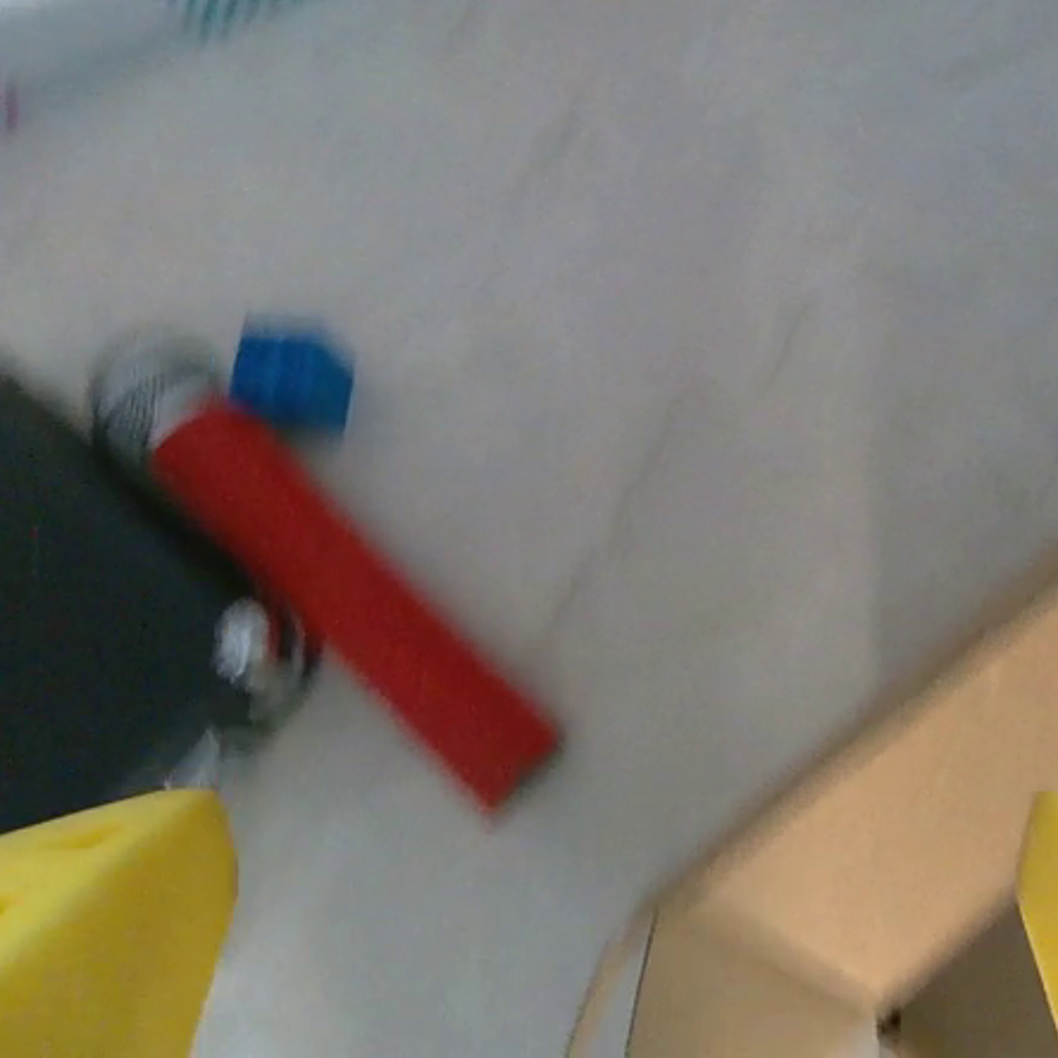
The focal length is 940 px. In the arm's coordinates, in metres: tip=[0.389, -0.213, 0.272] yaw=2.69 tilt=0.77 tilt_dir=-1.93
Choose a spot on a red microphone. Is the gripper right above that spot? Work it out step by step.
Red microphone: pixel (165, 420)
Going straight down, the gripper lands at: (692, 806)
Error right in the image ≈ -0.187 m
Error up in the image ≈ 0.136 m
Image right, in the arm's axes = (cos(yaw), sin(yaw)) = (cos(2.69), sin(2.69)) = (-0.900, 0.436)
Image up, in the arm's axes = (-sin(yaw), cos(yaw)) = (-0.436, -0.900)
Move = error right * image right + error up * image up = -0.187 * (-0.900, 0.436) + 0.136 * (-0.436, -0.900) = (0.109, -0.204) m
New position = tip + move = (0.389, -0.213) + (0.109, -0.204) = (0.498, -0.417) m
Distance to move = sqrt(0.109^2 + (-0.204)^2) = 0.231 m
Lined up (within 0.02 m)? 0.231 >= 0.02, so no
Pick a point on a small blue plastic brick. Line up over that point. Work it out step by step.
Small blue plastic brick: pixel (291, 377)
Going straight down, the gripper lands at: (692, 806)
Error right in the image ≈ -0.143 m
Error up in the image ≈ 0.153 m
Image right, in the arm's axes = (cos(yaw), sin(yaw)) = (cos(2.69), sin(2.69)) = (-0.900, 0.436)
Image up, in the arm's axes = (-sin(yaw), cos(yaw)) = (-0.436, -0.900)
Move = error right * image right + error up * image up = -0.143 * (-0.900, 0.436) + 0.153 * (-0.436, -0.900) = (0.062, -0.200) m
New position = tip + move = (0.389, -0.213) + (0.062, -0.200) = (0.451, -0.413) m
Distance to move = sqrt(0.062^2 + (-0.200)^2) = 0.209 m
Already lined up (within 0.02 m)? 0.209 >= 0.02, so no
